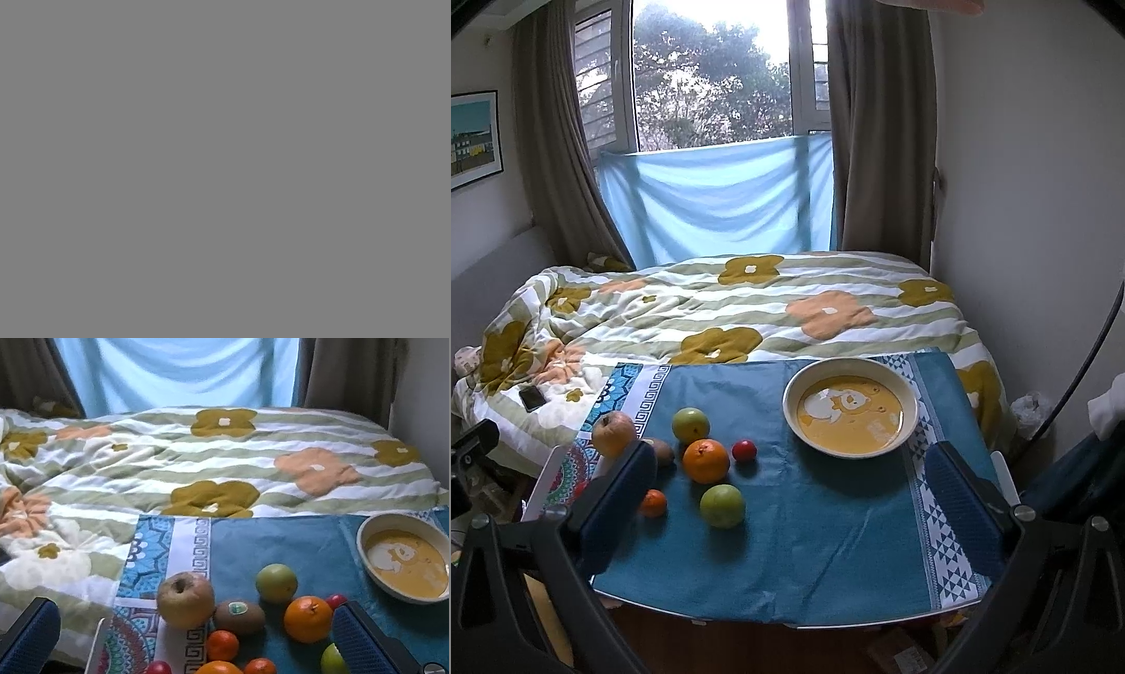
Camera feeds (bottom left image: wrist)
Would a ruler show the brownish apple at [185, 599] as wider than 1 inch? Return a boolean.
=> true
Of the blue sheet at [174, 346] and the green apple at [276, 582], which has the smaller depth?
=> The green apple is nearer.
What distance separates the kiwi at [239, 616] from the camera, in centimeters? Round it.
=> I'd estimate 36 centimeters.
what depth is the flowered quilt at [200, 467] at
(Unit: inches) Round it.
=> Somewhere near 42 inches.
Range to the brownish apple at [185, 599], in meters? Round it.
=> I'd estimate 0.36 meters.
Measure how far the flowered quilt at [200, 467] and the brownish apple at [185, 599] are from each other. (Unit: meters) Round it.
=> I'd say 0.75 meters.
